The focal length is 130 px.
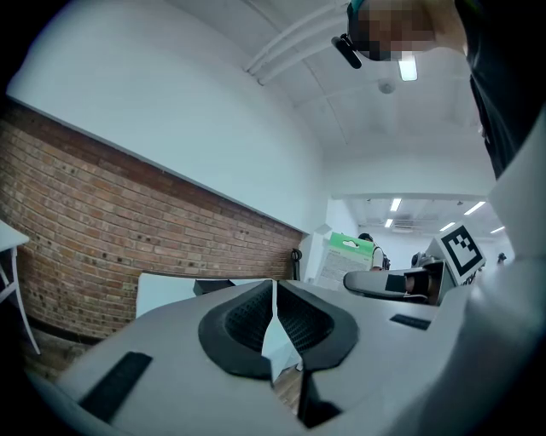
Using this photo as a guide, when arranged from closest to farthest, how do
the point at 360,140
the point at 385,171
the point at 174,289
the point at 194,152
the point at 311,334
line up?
the point at 311,334, the point at 174,289, the point at 194,152, the point at 385,171, the point at 360,140

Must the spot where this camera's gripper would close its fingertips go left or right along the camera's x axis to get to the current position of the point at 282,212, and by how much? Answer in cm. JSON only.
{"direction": "right", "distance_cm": 9.0}

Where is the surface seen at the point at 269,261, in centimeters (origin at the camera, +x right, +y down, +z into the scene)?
(-5.6, 51.9, 147.7)

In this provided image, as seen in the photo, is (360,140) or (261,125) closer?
(261,125)

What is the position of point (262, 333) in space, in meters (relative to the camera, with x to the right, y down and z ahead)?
(-0.009, 0.095, 0.084)

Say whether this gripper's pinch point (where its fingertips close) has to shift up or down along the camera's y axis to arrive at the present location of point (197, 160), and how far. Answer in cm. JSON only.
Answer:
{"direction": "up", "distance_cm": 42.7}

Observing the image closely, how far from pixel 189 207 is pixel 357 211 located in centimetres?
573.0

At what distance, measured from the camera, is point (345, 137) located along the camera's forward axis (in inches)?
74.87

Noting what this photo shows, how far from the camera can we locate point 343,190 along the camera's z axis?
1860 millimetres

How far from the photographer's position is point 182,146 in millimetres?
645

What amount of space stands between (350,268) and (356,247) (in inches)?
1.33

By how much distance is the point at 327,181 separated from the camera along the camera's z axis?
2.081 m

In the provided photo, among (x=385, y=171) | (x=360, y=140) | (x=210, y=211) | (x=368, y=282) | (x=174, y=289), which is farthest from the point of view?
(x=360, y=140)

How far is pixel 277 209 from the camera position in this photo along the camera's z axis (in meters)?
1.340

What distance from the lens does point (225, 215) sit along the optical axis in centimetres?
105.4

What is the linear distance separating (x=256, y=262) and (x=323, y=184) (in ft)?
5.527

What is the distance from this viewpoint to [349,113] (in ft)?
4.742

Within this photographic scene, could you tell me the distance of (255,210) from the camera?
117.6 centimetres

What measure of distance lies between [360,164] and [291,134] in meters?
1.245

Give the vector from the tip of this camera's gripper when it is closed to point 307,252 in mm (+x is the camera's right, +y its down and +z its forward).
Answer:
(496, 475, 1750)

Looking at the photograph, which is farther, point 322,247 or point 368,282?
point 322,247

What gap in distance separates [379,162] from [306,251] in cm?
182.5

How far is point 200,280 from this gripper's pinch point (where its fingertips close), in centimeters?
79.0

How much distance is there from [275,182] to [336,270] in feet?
3.966

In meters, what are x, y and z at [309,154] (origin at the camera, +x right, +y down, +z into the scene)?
(0.547, -0.978, 1.843)

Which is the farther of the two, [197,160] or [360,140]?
[360,140]

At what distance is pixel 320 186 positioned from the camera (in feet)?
7.002
